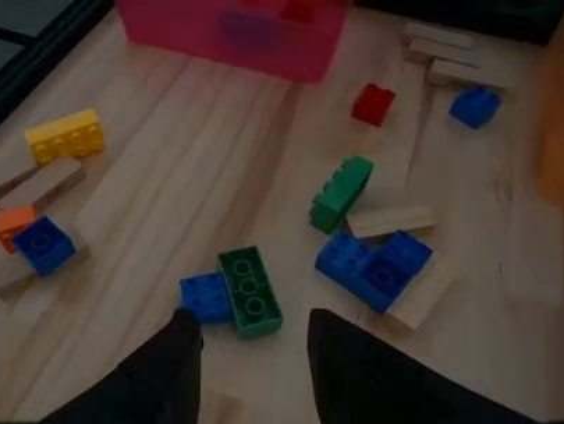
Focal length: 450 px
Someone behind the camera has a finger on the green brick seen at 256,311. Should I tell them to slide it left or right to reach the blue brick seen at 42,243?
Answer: left
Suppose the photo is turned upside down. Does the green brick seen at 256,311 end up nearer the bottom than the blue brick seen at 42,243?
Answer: no
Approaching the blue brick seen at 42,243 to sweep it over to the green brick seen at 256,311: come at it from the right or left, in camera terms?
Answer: left
